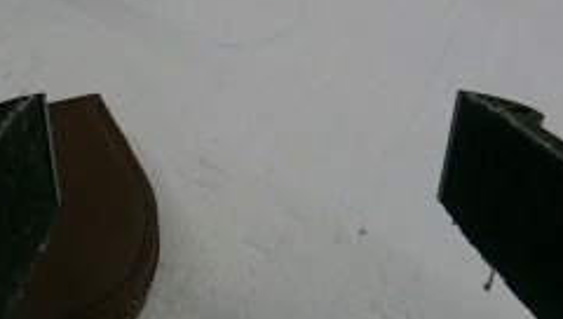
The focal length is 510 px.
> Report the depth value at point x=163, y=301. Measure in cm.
16.0
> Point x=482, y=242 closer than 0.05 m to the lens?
no
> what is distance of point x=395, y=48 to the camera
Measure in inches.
10.1
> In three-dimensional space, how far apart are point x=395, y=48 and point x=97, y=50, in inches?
5.6
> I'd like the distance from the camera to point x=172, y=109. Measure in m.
0.211
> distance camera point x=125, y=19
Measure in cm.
24.3
